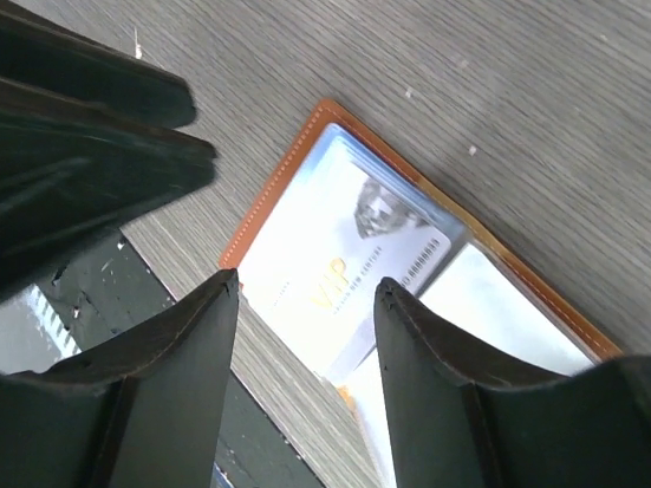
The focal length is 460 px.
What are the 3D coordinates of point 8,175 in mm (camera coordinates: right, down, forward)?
(-75, -16, 106)

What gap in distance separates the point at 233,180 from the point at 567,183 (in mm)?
152

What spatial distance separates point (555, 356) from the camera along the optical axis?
166mm

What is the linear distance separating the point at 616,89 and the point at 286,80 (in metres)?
0.130

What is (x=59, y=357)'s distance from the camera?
347mm

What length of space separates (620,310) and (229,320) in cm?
13.1

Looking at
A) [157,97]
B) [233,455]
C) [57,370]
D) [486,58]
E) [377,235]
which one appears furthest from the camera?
[233,455]

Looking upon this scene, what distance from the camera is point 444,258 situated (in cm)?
17.8

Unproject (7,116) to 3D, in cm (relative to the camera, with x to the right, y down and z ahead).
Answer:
(-6.8, -2.7, 9.6)

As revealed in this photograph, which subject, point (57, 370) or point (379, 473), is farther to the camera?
point (379, 473)

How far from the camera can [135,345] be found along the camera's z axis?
8.6cm

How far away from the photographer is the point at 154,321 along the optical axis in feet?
0.327

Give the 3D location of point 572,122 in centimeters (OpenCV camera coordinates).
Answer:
(8.4, -4.1, 15.7)

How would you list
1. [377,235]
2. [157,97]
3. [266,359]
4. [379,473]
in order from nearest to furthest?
[157,97] < [377,235] < [379,473] < [266,359]

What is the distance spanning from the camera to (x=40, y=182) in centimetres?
11.1

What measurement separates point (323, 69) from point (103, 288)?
21.2 cm

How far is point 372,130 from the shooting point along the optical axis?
0.637 feet

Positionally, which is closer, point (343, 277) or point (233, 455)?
point (343, 277)

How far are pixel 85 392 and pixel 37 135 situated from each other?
0.078 meters

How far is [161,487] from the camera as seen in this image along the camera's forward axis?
0.079 metres

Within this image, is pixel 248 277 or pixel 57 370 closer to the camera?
pixel 57 370

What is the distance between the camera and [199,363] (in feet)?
0.321
